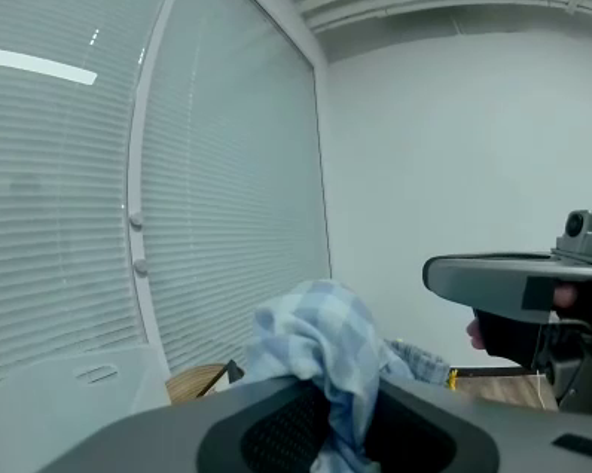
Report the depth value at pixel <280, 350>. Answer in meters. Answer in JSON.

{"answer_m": 0.080}

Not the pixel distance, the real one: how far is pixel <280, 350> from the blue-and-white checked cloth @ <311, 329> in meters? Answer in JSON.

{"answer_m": 0.015}

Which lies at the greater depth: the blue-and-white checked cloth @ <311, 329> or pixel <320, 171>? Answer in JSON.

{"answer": "pixel <320, 171>"}

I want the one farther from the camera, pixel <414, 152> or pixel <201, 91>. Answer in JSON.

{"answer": "pixel <414, 152>"}

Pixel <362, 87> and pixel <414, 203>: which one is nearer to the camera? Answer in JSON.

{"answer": "pixel <414, 203>"}

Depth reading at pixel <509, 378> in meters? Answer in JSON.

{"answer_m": 0.927}

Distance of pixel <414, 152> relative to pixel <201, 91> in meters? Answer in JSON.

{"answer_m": 1.159}

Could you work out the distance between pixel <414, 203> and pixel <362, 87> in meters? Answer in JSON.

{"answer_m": 0.915}

